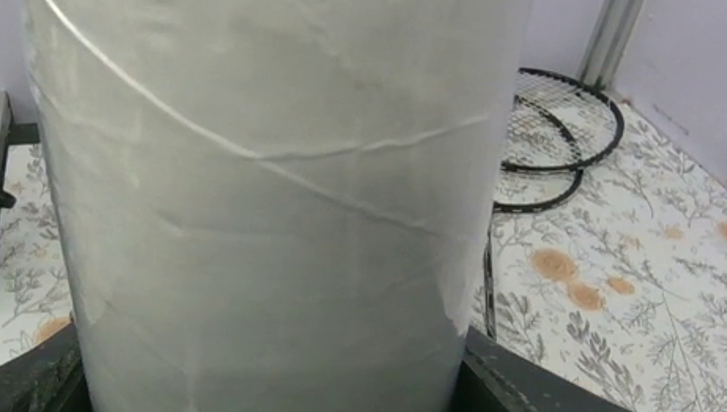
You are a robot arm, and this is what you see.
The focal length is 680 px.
How far away from the viewer does point <390, 141> sit? Roughly is fine. 66 mm
how far point <630, 286> from point <63, 169>
Roughly is fine. 591 mm
Point <212, 404> is how far from the camera? Roughly is fine. 78 mm
how far away is point <630, 286> from the camera in this shot
Roughly is fine. 601 mm
What's the depth to point <279, 229>? Roughly is fine. 67 mm
